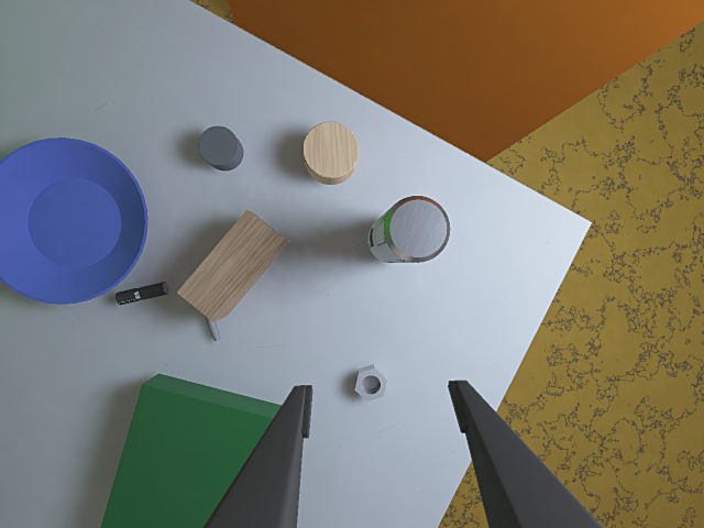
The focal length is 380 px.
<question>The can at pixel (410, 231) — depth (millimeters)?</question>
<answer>~295 mm.</answer>
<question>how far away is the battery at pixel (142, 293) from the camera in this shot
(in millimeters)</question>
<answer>~399 mm.</answer>
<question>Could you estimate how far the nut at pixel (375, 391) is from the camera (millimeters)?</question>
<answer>~416 mm.</answer>
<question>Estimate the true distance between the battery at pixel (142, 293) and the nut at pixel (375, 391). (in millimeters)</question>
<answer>~270 mm.</answer>
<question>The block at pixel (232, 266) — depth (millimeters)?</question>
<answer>~370 mm.</answer>
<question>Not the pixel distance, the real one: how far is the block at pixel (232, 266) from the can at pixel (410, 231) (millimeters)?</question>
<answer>~181 mm.</answer>
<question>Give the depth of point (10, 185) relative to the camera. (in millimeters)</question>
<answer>~391 mm.</answer>
